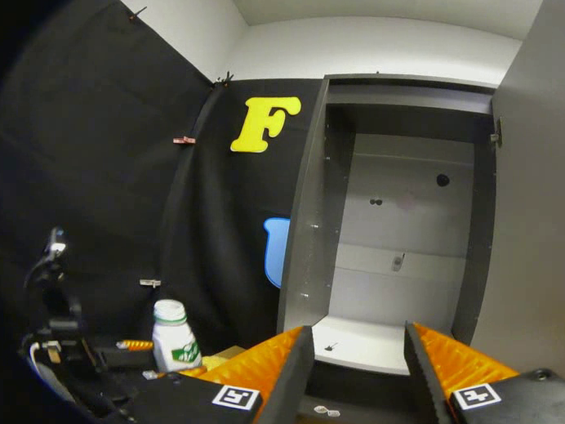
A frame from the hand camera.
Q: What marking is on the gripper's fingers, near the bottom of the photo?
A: Black and white square markers
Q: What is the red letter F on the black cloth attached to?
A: The F is yellow; it's on the black cloth.
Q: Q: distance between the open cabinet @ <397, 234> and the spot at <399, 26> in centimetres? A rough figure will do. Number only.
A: 132
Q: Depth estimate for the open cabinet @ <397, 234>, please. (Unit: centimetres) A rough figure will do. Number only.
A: 64
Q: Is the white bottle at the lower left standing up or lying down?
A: Standing up
